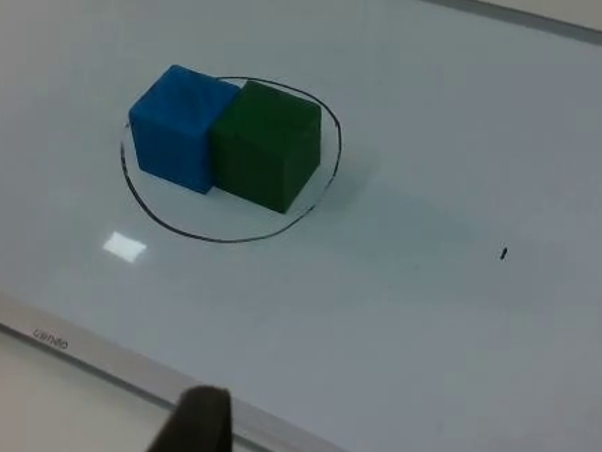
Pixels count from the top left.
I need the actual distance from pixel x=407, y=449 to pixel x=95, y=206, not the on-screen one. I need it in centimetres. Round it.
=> approx 24 centimetres
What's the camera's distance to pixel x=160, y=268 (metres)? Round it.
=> Depth: 0.48 metres.
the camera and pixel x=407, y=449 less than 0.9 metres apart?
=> yes
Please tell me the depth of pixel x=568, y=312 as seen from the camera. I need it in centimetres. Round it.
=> Roughly 46 centimetres.
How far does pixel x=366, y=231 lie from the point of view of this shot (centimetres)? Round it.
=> It's about 49 centimetres away.
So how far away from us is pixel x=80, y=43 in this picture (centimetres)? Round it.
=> Maybe 61 centimetres.
